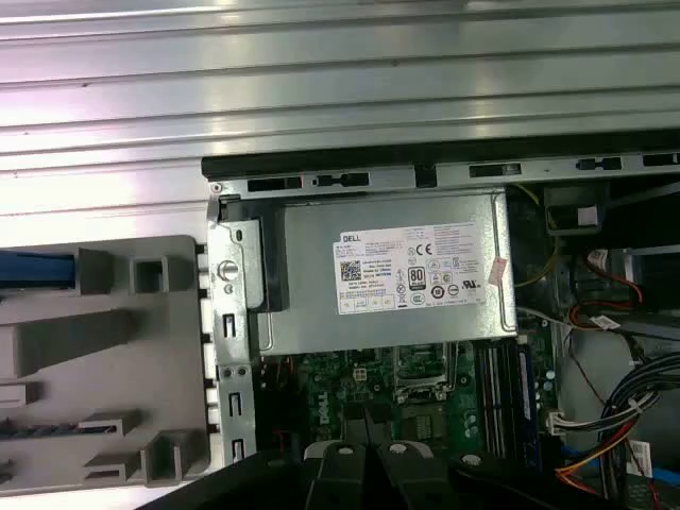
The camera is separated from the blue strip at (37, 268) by 290 millimetres.
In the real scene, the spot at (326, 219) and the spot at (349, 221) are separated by 12 millimetres, point to point.
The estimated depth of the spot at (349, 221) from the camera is 220 millimetres.
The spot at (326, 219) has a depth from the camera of 220 millimetres.
